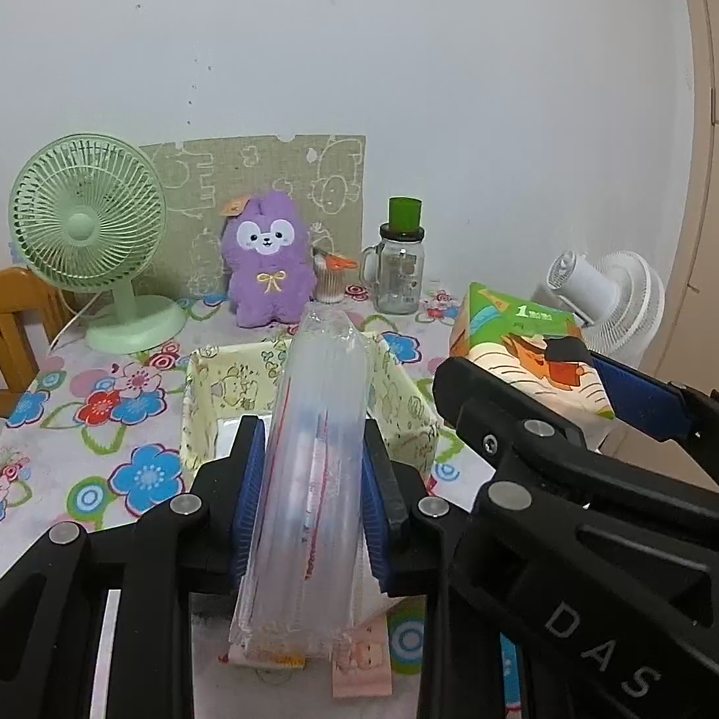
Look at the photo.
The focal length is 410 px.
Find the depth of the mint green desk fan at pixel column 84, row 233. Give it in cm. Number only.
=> 43.5
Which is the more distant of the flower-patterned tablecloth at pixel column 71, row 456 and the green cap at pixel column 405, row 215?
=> green cap
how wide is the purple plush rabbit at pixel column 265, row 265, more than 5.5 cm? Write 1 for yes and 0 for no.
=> 1
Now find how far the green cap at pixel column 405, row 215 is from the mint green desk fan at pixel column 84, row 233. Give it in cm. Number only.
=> 46.2
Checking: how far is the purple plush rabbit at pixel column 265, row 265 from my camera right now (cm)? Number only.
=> 62.0
